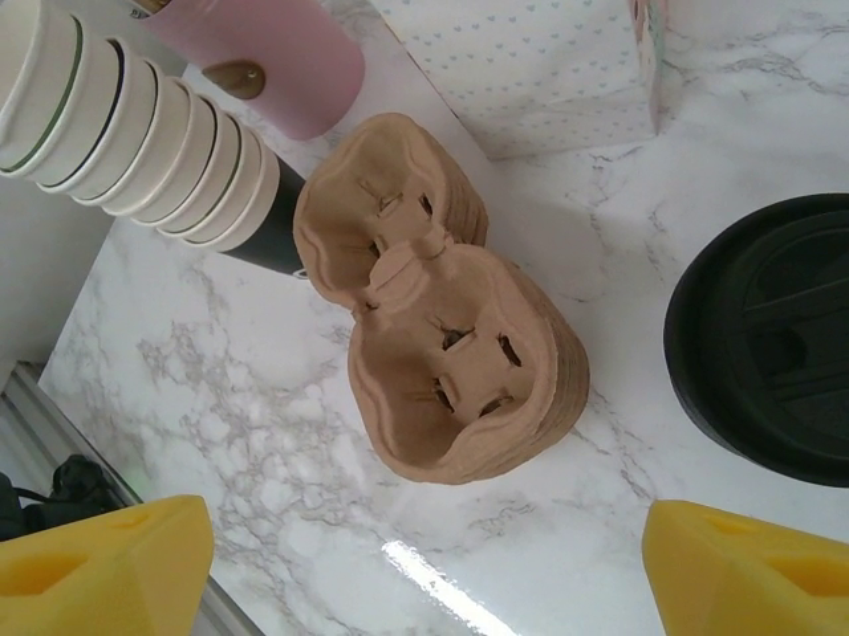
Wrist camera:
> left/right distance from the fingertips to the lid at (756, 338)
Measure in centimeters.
right by 9.4
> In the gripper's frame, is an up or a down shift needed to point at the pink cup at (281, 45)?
up
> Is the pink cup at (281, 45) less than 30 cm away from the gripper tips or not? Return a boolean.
false
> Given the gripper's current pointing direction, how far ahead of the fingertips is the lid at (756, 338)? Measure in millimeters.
64
